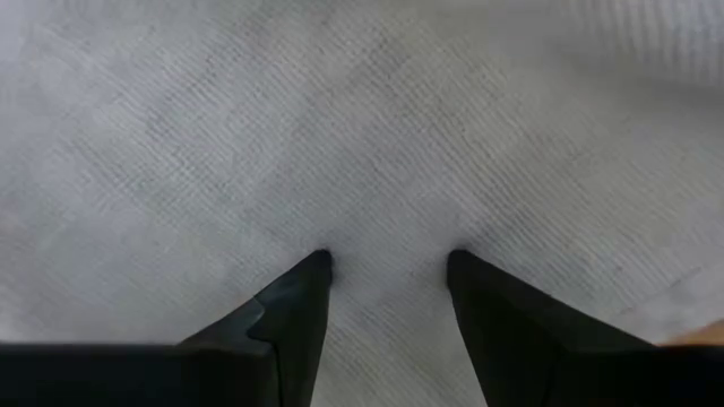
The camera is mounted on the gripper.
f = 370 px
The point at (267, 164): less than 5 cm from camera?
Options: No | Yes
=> No
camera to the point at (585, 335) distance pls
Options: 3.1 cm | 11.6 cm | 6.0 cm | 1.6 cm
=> 6.0 cm
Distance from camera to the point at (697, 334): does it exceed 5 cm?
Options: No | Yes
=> Yes
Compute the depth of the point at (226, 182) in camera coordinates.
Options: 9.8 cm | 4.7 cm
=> 9.8 cm
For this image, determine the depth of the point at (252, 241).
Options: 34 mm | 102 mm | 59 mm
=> 102 mm
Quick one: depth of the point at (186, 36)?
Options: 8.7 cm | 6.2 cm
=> 8.7 cm
